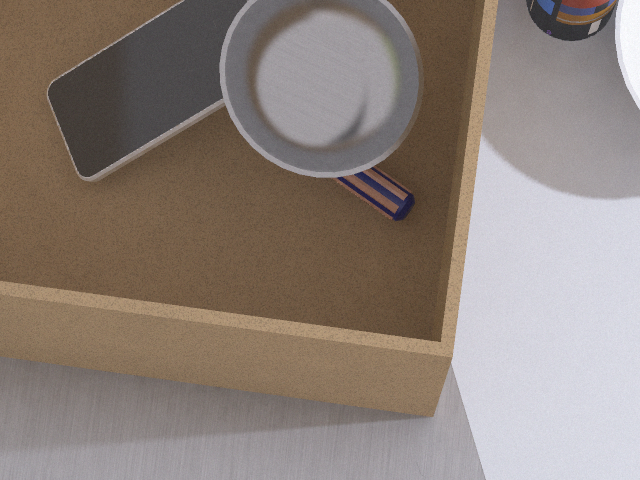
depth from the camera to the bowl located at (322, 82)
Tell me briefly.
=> Depth: 1.18 metres.
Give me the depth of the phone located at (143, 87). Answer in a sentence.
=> The phone located at (143, 87) sits about 1.22 metres away.
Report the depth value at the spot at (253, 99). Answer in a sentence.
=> The depth is 1.17 metres.
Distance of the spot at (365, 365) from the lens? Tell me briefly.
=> Maybe 1.09 metres.
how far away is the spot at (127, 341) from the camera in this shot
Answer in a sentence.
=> It's roughly 1.12 metres from the lens.
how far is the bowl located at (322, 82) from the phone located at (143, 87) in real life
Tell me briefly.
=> roughly 0.11 metres
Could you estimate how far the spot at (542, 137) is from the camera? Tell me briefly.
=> 1.25 metres from the camera.
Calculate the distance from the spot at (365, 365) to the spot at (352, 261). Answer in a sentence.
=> I'd say 0.15 metres.
